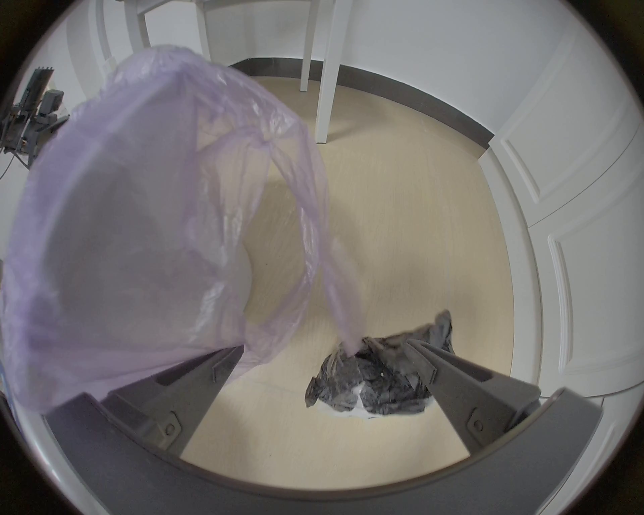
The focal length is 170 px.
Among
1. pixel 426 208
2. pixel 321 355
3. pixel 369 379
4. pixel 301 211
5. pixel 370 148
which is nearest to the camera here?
pixel 369 379

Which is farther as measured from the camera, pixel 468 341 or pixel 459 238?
pixel 459 238

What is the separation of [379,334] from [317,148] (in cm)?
40.2

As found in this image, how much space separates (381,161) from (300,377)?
1.545 ft

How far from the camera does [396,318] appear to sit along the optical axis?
0.254 meters

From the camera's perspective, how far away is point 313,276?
0.846 feet

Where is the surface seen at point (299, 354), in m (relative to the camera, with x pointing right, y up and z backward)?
(-0.032, -0.134, -0.221)

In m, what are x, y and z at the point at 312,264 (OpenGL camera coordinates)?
(-0.015, -0.010, -0.269)

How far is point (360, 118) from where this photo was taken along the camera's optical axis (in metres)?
0.451

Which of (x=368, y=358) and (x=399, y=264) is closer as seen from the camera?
(x=368, y=358)

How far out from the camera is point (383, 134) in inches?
17.03

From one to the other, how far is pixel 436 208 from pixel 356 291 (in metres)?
0.286

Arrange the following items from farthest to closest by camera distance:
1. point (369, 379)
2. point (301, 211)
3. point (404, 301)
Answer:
point (301, 211) → point (404, 301) → point (369, 379)

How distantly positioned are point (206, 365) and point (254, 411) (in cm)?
21.7

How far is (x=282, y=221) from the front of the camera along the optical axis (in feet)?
0.950

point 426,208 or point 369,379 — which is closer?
point 369,379

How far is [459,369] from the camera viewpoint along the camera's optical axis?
0.050 m

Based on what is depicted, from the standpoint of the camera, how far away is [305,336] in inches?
9.11

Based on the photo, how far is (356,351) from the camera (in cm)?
13.7

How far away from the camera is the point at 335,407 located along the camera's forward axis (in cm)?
13.8

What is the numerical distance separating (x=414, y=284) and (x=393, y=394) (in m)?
0.214

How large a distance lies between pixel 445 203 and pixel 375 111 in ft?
1.390

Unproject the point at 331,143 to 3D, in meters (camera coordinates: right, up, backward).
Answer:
(0.023, 0.281, -0.380)
